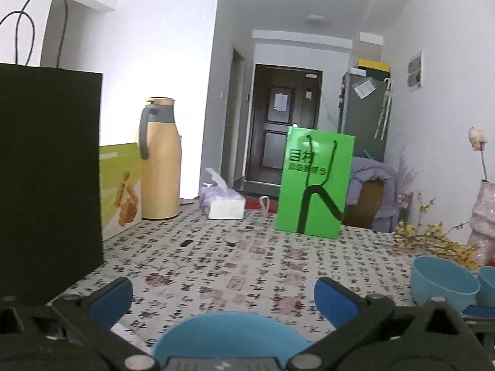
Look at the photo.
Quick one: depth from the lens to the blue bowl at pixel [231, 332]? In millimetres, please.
294 mm
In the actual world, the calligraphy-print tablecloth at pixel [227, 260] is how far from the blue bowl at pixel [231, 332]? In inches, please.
11.7 in
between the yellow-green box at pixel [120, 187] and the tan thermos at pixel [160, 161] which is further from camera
The tan thermos
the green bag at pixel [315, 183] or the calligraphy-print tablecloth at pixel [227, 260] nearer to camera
The calligraphy-print tablecloth
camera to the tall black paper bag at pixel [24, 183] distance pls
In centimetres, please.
30.5 cm
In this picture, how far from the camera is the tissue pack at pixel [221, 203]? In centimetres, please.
81.8 cm
